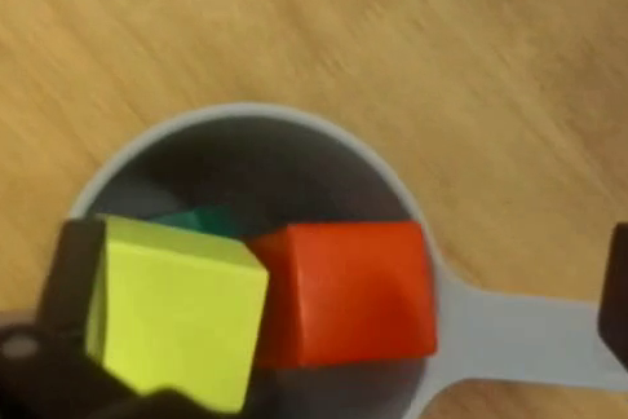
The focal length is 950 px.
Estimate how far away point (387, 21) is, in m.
0.27
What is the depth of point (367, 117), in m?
0.27
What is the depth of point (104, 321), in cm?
16.1
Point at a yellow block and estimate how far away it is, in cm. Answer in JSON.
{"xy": [176, 311], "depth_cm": 17.2}
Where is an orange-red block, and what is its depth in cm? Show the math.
Location: (348, 298)
Edges: (337, 224), (346, 362)
Size in the image = sqrt((346 - 337)^2 + (362 - 224)^2) = 138 px
True size ≈ 2.8 cm
Distance from the camera = focal length * true size / size in the image = 950 * 2.8 / 138 = 19.3 cm
